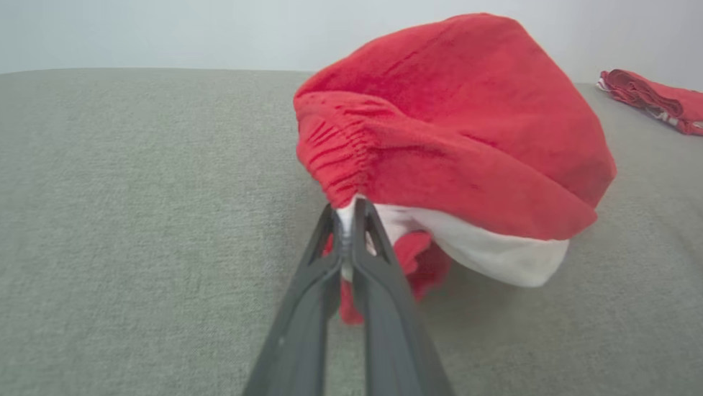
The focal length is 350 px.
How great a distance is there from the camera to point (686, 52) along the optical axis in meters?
0.777

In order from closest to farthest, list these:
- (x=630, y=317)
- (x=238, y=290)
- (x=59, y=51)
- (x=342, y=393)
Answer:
(x=342, y=393) < (x=238, y=290) < (x=630, y=317) < (x=59, y=51)

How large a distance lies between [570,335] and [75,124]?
0.386 metres

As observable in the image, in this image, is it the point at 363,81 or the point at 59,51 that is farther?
the point at 59,51

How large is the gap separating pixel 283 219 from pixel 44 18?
560 mm

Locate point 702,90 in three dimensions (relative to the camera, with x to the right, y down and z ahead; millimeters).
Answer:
(870, -267, 853)

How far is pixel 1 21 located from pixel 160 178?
509mm

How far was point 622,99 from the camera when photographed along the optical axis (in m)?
0.488

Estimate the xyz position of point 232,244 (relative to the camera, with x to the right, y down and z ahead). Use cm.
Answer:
(-7.0, 2.7, 20.3)

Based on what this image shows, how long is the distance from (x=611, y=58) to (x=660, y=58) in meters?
0.134

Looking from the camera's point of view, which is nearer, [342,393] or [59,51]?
[342,393]

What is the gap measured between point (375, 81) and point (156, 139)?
0.635 feet

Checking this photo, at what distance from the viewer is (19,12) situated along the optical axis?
18.52 inches

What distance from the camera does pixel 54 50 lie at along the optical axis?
0.508 meters

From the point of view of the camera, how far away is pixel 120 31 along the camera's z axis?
51.7 centimetres

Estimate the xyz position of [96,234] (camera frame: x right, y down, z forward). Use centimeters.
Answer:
(-14.8, 2.1, 19.5)

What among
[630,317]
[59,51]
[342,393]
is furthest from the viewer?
[59,51]

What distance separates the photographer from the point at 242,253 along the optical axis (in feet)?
0.651

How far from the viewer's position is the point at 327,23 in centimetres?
58.4

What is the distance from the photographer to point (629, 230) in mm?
261

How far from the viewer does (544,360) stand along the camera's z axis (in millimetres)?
180

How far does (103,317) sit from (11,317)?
1.71 inches
